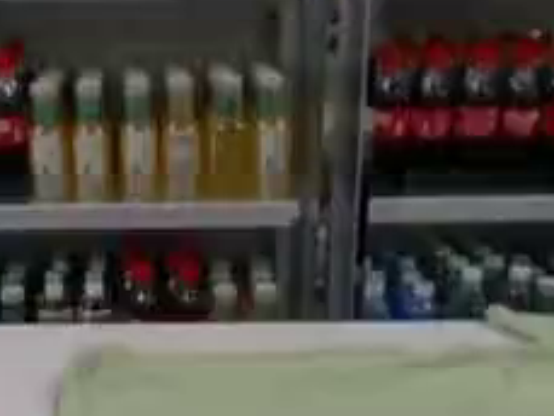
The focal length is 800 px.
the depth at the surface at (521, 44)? Roughly 1.48 m.
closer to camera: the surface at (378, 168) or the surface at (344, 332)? The surface at (344, 332).
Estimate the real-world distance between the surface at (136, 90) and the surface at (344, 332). Roughly 0.79 m.
